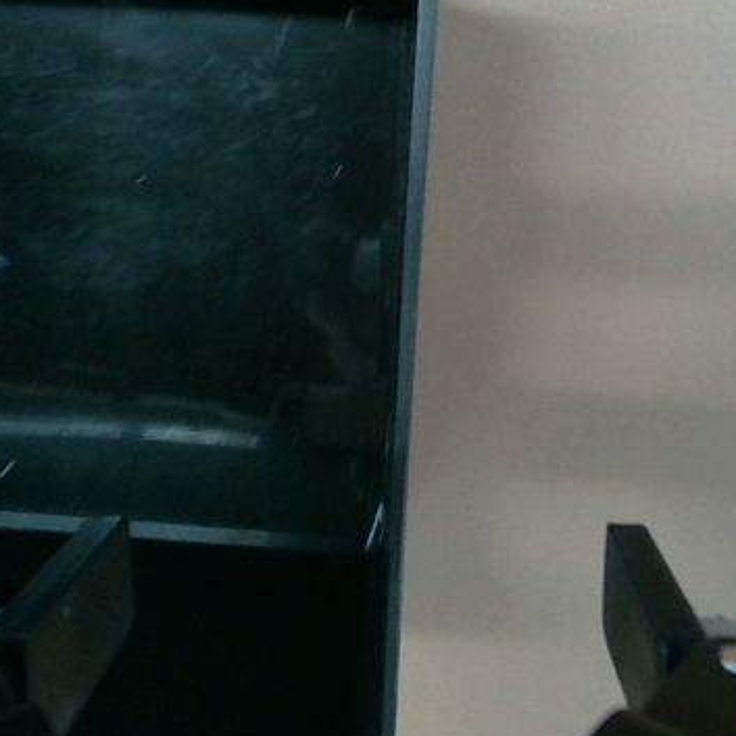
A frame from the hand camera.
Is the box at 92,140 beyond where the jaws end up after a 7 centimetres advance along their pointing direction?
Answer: Yes
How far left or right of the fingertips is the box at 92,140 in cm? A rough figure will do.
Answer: Left 10 centimetres
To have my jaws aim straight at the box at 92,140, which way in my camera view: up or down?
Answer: Up
